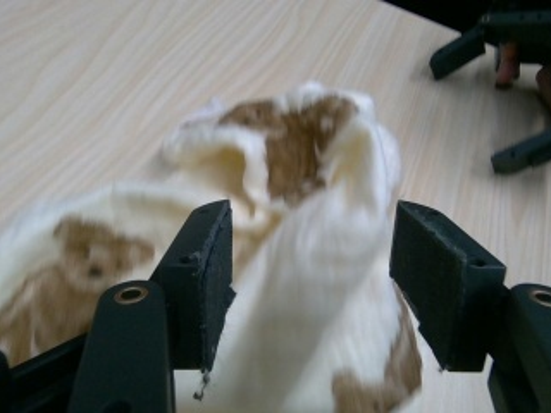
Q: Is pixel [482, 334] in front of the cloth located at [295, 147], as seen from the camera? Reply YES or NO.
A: YES
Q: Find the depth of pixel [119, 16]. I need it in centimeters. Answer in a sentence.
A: Pixel [119, 16] is at a depth of 27.1 centimeters.
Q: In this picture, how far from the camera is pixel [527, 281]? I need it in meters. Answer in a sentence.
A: Along the camera's viewing axis, pixel [527, 281] is 0.201 meters out.
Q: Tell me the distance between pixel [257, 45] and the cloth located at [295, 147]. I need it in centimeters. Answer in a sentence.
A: Measured point to point, pixel [257, 45] and the cloth located at [295, 147] are 12.1 centimeters apart.
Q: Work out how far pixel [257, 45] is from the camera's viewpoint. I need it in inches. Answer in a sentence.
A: The distance between the lens and pixel [257, 45] is 11.0 inches.
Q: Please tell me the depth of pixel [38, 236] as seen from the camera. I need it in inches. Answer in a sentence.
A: The distance between the lens and pixel [38, 236] is 6.0 inches.
